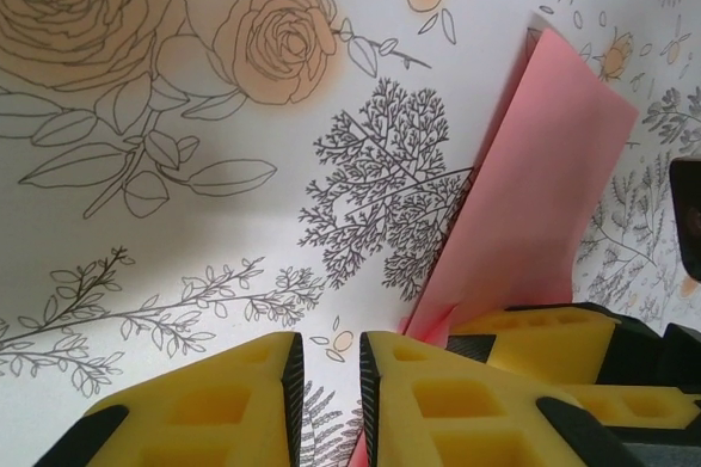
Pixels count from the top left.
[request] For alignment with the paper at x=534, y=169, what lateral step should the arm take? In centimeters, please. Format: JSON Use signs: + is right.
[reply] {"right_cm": 7.5}
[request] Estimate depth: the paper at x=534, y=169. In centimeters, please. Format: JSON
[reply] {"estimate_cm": 16.8}
